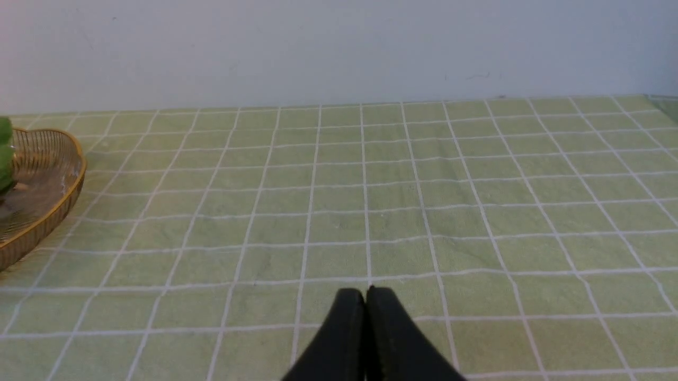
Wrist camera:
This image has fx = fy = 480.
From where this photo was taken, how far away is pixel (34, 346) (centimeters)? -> 32.6 centimeters
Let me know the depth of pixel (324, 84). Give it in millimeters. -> 598 millimeters
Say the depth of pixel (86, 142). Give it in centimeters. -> 55.4 centimeters
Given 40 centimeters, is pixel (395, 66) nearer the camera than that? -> No
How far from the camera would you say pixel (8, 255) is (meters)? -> 0.366 meters
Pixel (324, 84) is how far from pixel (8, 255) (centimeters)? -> 37.5 centimeters
